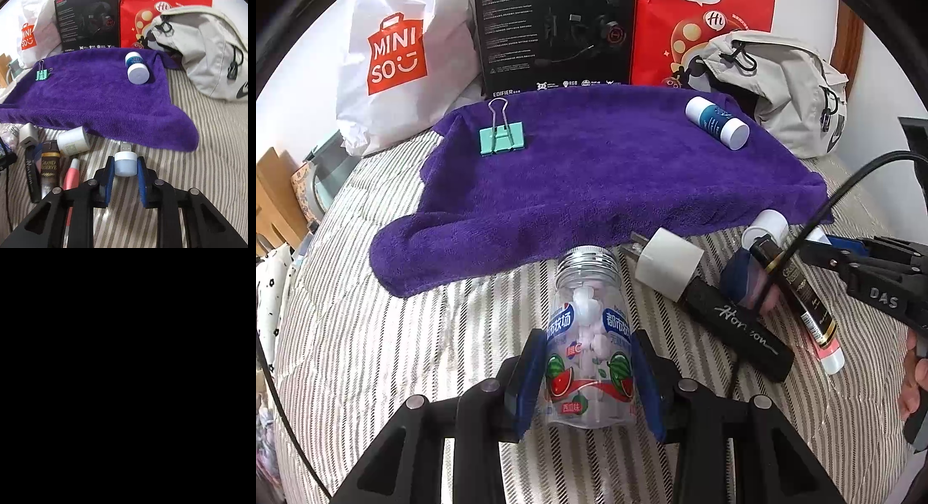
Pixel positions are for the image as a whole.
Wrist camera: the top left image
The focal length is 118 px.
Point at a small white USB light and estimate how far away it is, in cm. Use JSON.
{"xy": [125, 164], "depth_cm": 10.8}
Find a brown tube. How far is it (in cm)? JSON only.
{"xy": [50, 168], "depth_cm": 9.6}
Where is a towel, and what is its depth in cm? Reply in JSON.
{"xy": [93, 99], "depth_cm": 17.6}
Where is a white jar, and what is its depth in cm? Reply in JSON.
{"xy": [73, 141], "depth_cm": 11.4}
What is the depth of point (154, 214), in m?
0.095
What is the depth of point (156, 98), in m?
0.161
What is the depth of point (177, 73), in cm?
23.3
